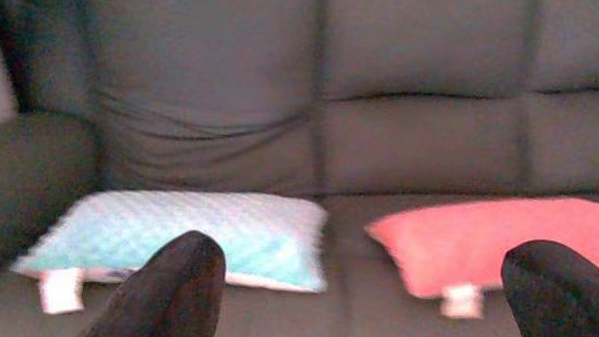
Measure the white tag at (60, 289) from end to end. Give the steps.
Actual size ≈ 5.9 cm
Endpoints: (60, 269), (61, 313)
Size in pixels = sqrt((61 - 60)^2 + (313 - 269)^2) = 44 px
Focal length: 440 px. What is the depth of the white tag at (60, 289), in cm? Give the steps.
Distance from the camera = focal length * actual size / size in pixels = 440 * 5.9 / 44 = 59.0 cm
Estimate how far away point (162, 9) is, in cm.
86.0
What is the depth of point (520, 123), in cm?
101.2
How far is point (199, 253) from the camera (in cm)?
8.7
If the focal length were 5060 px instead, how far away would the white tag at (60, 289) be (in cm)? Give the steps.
Distance from the camera = focal length * actual size / size in pixels = 5060 * 5.9 / 44 = 678.5 cm
